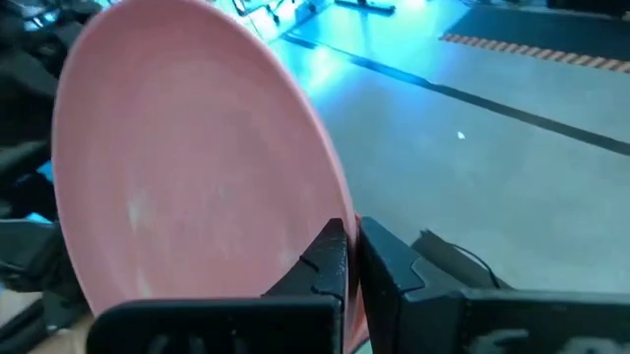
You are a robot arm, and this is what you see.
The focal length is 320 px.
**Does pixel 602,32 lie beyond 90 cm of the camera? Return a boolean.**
True

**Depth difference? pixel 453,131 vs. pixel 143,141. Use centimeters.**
160

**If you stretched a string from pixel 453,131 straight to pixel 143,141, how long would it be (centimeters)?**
181

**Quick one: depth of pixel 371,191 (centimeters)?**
164

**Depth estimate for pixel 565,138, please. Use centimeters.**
153

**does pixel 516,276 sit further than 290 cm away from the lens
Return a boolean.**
False

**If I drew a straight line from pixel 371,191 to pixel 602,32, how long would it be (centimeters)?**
178

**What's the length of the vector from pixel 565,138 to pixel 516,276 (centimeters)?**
80

